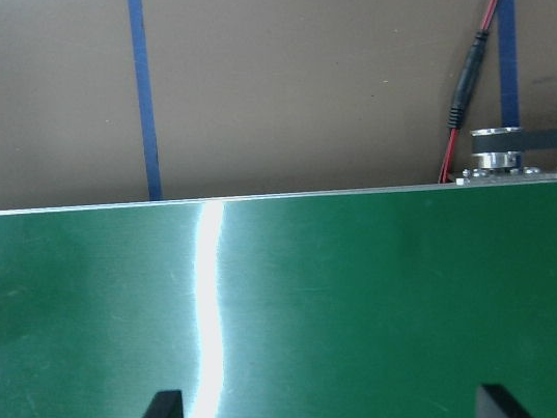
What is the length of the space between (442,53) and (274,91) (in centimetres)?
11.1

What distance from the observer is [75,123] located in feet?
1.206

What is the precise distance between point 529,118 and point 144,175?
0.865 ft

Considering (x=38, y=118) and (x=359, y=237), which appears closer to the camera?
(x=359, y=237)

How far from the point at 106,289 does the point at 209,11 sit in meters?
0.198

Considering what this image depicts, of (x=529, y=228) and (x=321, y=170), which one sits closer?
(x=529, y=228)

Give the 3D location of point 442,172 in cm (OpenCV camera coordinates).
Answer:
(10.6, -2.3, 30.7)

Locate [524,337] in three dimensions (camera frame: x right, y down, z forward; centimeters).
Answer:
(12.4, 6.5, 23.8)

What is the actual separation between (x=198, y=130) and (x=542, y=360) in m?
0.256

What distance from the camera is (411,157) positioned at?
1.021 ft

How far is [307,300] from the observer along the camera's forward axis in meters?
0.264

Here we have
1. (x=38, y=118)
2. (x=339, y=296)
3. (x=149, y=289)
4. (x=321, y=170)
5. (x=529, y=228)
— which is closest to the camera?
(x=529, y=228)

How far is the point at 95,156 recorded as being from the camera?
0.366m

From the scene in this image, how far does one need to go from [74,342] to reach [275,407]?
0.437ft

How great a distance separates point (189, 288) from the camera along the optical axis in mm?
280

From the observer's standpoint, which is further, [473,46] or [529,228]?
[473,46]

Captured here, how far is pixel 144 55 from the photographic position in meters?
0.349

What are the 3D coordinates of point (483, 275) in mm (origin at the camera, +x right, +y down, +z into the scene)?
(104, 34, 239)

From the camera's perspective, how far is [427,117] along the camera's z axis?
1.005ft

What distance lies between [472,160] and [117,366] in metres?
0.257

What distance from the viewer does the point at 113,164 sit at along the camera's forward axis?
36.3cm

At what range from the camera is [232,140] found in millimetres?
339

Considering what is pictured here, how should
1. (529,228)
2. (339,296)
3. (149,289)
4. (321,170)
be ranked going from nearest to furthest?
1. (529,228)
2. (339,296)
3. (149,289)
4. (321,170)
